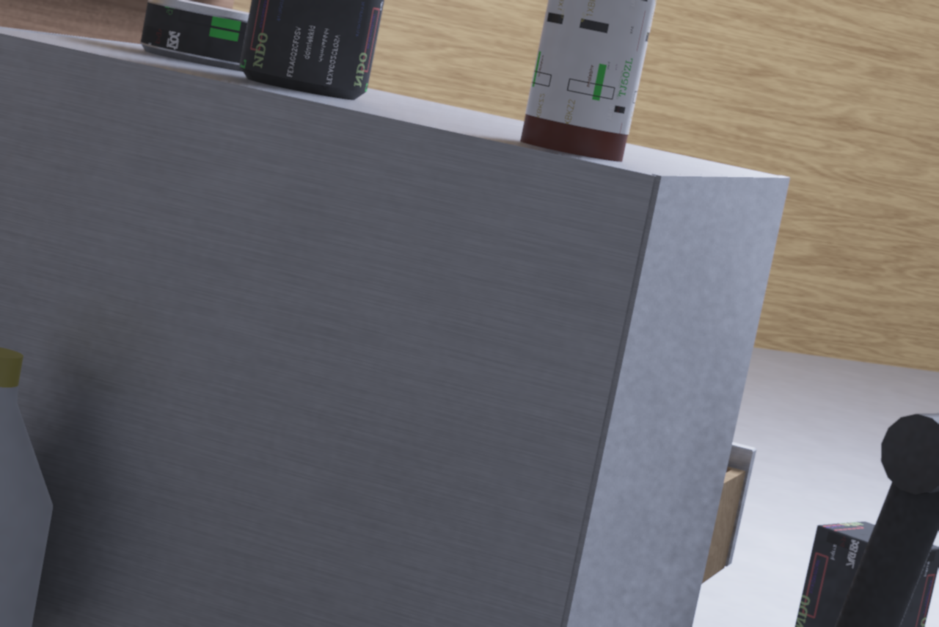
Prompt: What's the distance to the spot at (791, 613) from the camera position?
Response: about 2.30 metres

Prompt: Would you say the spot at (879, 20) or the can @ (194, 32) is farther from the camera?
Response: the spot at (879, 20)

Prompt: distance camera the spot at (407, 335)
Response: about 1.16 metres

Prompt: Which object, the spot at (423, 16) or the spot at (620, 597), has more distance to the camera?
Response: the spot at (423, 16)

Prompt: For this image, determine the depth of the spot at (673, 573).
Response: about 1.35 metres

